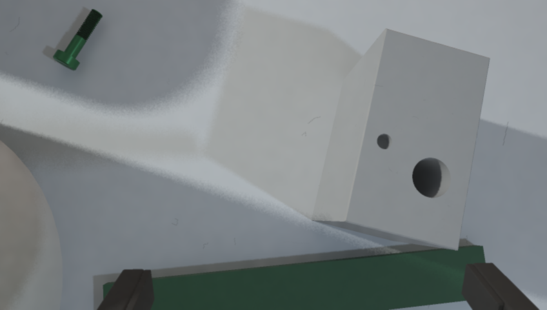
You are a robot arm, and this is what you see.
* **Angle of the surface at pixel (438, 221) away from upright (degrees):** 90
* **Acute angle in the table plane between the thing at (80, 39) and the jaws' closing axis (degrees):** 62
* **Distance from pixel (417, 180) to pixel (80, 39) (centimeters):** 17
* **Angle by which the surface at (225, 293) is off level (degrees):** 0
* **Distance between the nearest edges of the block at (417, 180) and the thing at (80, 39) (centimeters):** 13
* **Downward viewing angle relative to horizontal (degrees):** 80
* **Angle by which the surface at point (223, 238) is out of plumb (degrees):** 90
